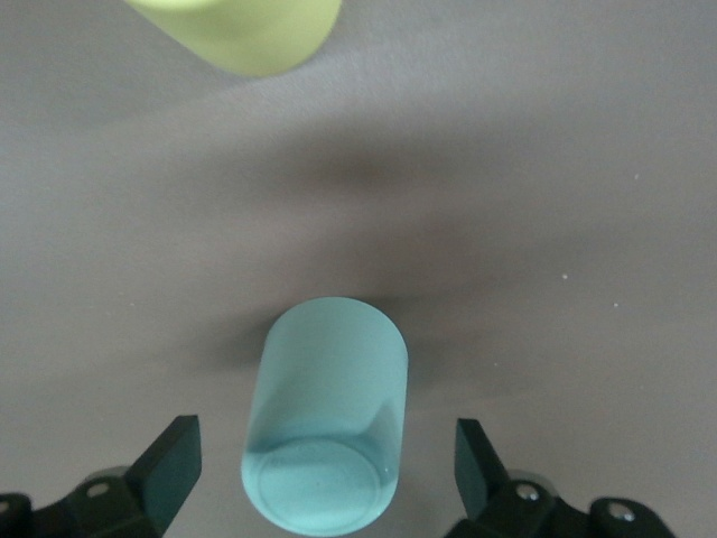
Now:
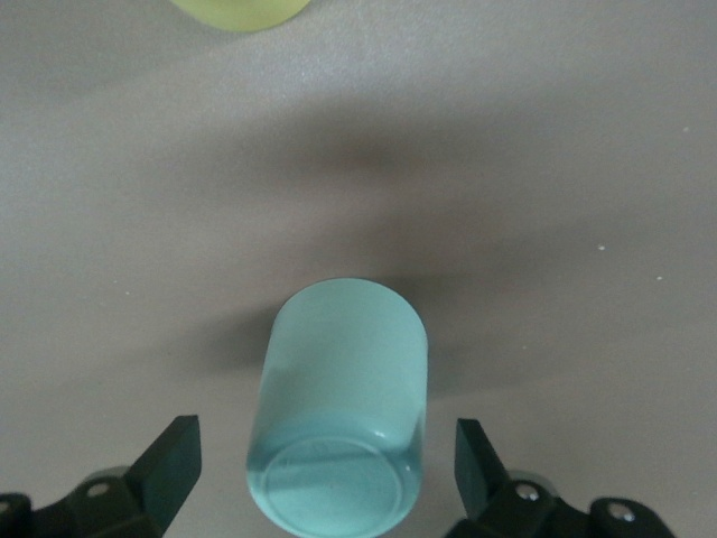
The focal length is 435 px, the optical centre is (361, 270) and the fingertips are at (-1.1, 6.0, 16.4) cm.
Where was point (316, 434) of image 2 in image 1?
[305, 439]
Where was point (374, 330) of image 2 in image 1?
[359, 346]
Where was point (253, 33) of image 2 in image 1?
[261, 78]
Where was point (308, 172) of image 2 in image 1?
[304, 199]
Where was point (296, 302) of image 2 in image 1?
[288, 318]
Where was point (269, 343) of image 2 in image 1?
[262, 355]
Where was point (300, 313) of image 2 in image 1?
[293, 327]
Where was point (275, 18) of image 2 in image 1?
[280, 67]
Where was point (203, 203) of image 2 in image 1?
[206, 225]
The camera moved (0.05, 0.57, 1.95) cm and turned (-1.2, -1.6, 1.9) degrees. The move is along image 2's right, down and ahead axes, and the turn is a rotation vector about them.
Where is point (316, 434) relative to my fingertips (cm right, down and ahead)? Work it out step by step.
Same point in image 1: (305, 439)
Lens distortion: small
With the camera's turn undone = (305, 439) rotated by (1.2, 1.6, -1.9) degrees = (323, 430)
Disparity in x = 323 - 316 = 7 px, too small to triangulate
Estimated depth: about 12.8 cm
Right of the camera = (x - centre x) * depth / focal length = (316 - 361) * 12.8 / 435 = -1.3 cm
Down from the camera = (y - centre y) * depth / focal length = (434 - 270) * 12.8 / 435 = 4.8 cm
From the fingertips = (right, down, depth) - fingertips = (-1.3, 4.8, 12.8) - (-1.1, 6.0, 16.4) = (-0.2, -1.2, -3.6) cm
Between the fingers? maybe
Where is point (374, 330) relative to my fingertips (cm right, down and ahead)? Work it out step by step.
Same point in image 1: (359, 346)
Lens distortion: small
With the camera's turn undone = (359, 346) rotated by (1.2, 1.6, -1.9) degrees = (373, 336)
Disparity in y = 336 - 330 = 6 px, too small to triangulate
Estimated depth: about 17.2 cm
Right of the camera = (x - centre x) * depth / focal length = (374 - 361) * 17.2 / 435 = 0.5 cm
Down from the camera = (y - centre y) * depth / focal length = (330 - 270) * 17.2 / 435 = 2.4 cm
From the fingertips = (right, down, depth) - fingertips = (0.5, 2.4, 17.2) - (-1.1, 6.0, 16.4) = (1.6, -3.6, 0.8) cm
Between the fingers? no
